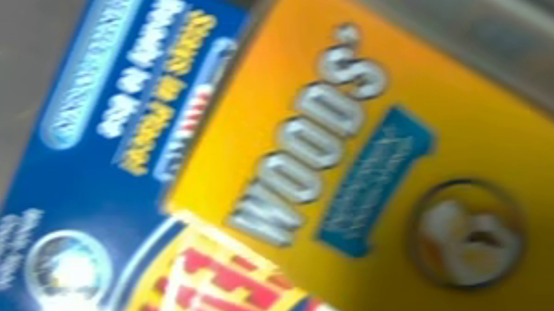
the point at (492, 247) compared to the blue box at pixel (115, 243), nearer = The point at (492, 247)
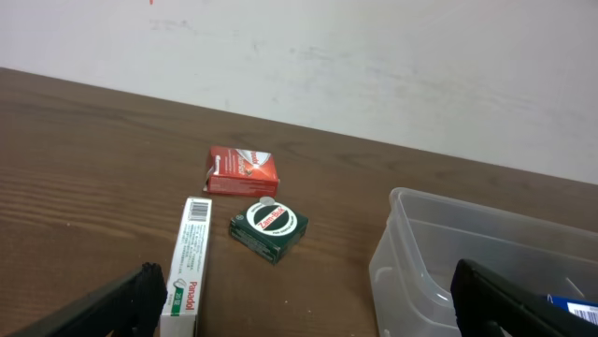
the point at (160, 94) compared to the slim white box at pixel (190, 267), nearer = The slim white box at pixel (190, 267)
